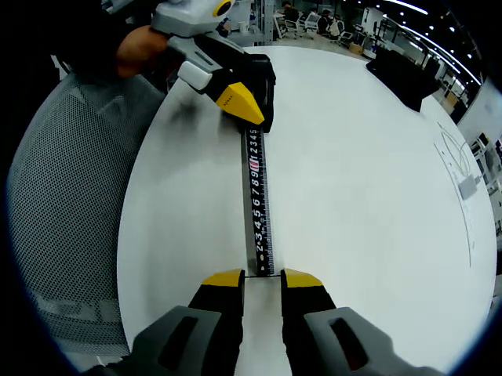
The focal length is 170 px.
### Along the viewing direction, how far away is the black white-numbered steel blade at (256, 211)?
14.5cm

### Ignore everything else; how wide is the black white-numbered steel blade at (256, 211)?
1.9cm

